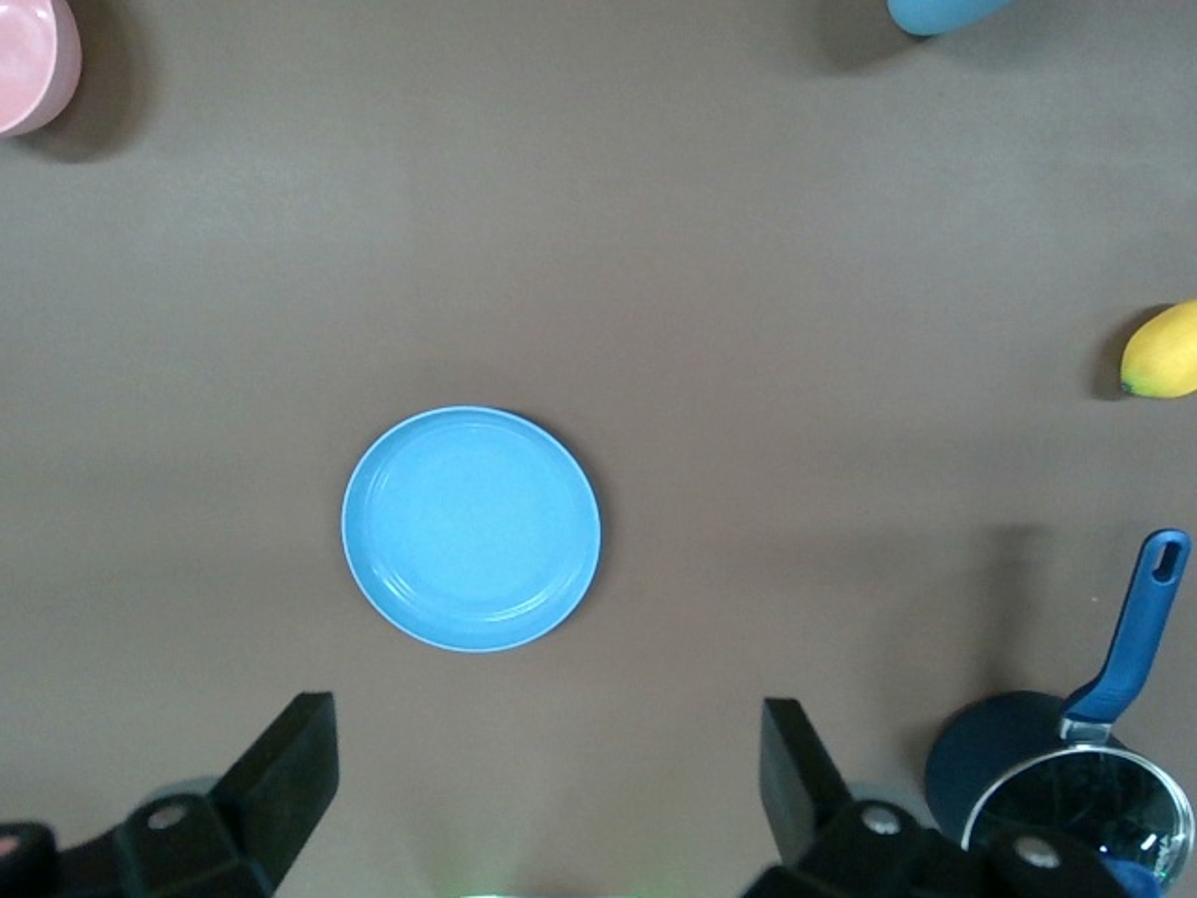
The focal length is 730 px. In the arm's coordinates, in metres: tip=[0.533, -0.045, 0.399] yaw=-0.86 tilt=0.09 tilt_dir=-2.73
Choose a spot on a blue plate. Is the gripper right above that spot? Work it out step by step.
Blue plate: pixel (470, 532)
Spot straight below the gripper: (597, 424)
Gap right in the picture ≈ -0.102 m
Gap up in the picture ≈ -0.085 m
Picture right, in the arm's axes = (cos(yaw), sin(yaw)) = (cos(-0.86), sin(-0.86)) = (0.652, -0.758)
Picture up, in the arm's axes = (-sin(yaw), cos(yaw)) = (0.758, 0.652)
Move = gap right × picture right + gap up × picture up = -0.102 × (0.652, -0.758) + (-0.085) × (0.758, 0.652) = (-0.131, 0.022) m
Target = tip + move = (0.533, -0.045) + (-0.131, 0.022) = (0.402, -0.023) m
Distance to move = √((-0.131)² + 0.022²) = 0.133 m
Lined up (within 0.02 m)? 0.133 ≥ 0.02, so no
